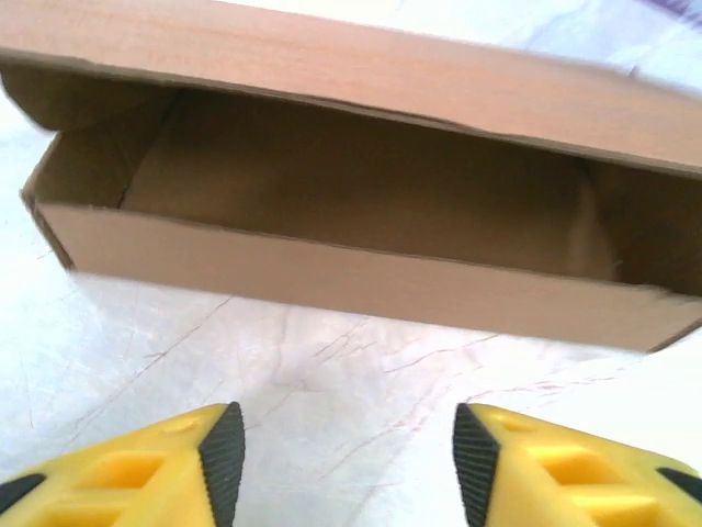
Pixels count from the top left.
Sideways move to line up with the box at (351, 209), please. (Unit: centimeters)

right: 0.3

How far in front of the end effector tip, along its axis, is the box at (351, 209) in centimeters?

15.5

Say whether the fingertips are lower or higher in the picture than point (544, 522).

higher

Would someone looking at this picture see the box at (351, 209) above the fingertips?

yes

